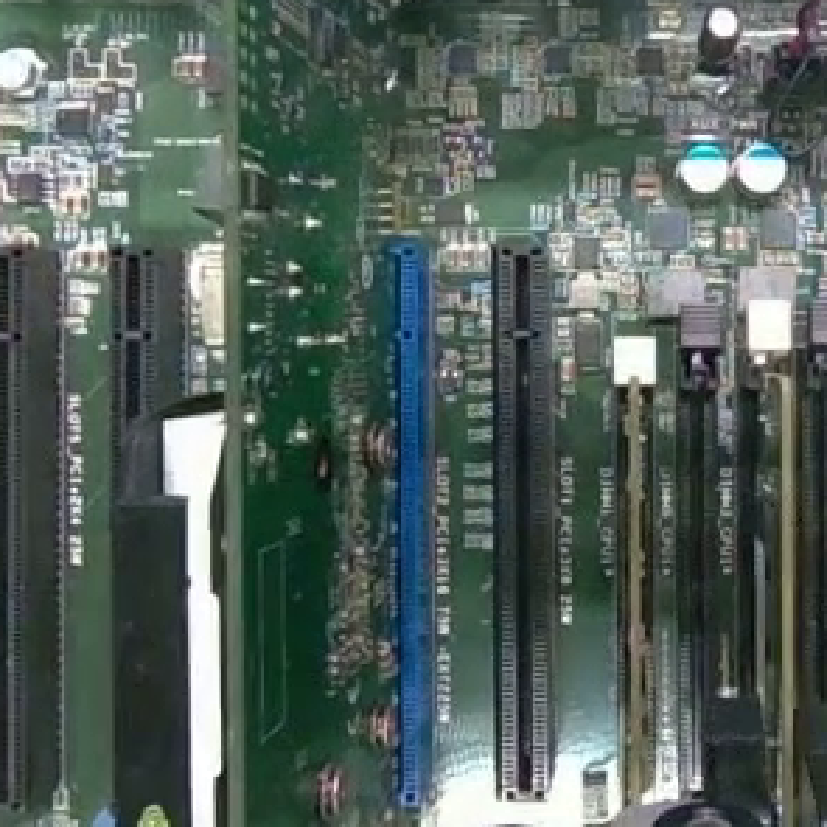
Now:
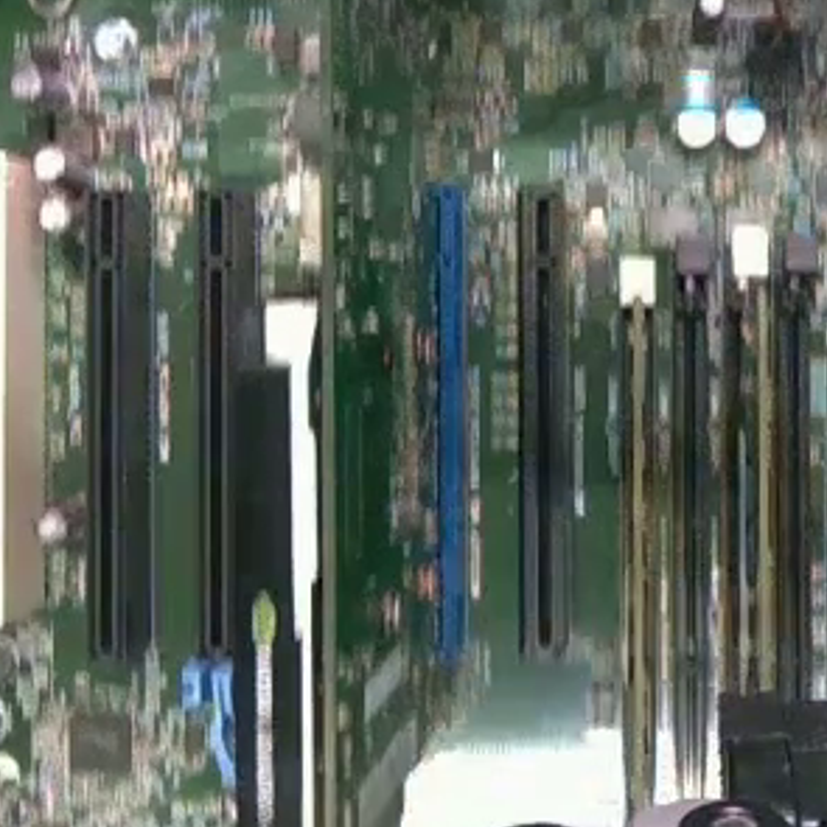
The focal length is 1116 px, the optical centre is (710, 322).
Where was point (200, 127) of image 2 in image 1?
[119, 171]
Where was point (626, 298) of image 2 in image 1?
[621, 377]
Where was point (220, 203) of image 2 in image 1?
[138, 262]
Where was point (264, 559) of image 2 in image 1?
[157, 743]
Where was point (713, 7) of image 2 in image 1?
[724, 29]
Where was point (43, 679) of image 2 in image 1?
out of view
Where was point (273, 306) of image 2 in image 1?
[170, 418]
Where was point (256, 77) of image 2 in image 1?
[185, 111]
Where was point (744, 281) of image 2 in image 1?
[761, 354]
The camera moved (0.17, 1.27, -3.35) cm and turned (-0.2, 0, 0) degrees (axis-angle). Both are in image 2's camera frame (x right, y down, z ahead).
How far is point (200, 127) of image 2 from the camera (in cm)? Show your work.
In image 1: (119, 171)
Lens distortion: small
Without the rotation = (119, 171) rotated by (0.2, 0, 0) degrees = (119, 167)
Parallax in x = 119 − 200 = -81 px
Pixels from centre = 119 − 710 = -591 px
Depth = (focal length × move right − pixels from centre × move ahead) ÷ parallax = (1116 × 0.17 − (-591) × (-3.35)) ÷ (-81) = (189.72 − 1979.85) ÷ (-81) = -1790.13 ÷ (-81) = 22.1 cm
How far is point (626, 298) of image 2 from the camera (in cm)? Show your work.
In image 1: (621, 377)
Lens distortion: small
Without the rotation = (621, 377) rotated by (0.2, 0, 0) degrees = (621, 373)
Parallax in y = 373 − 298 = 75 px
Pixels from centre = 373 − 322 = 51 px
Depth = (focal length × move down − pixels from centre × move ahead) ÷ parallax = (1116 × 1.27 − 51 × (-3.35)) ÷ 75 = (1417.32 − (-170.85)) ÷ 75 = 1588.17 ÷ 75 = 21.2 cm
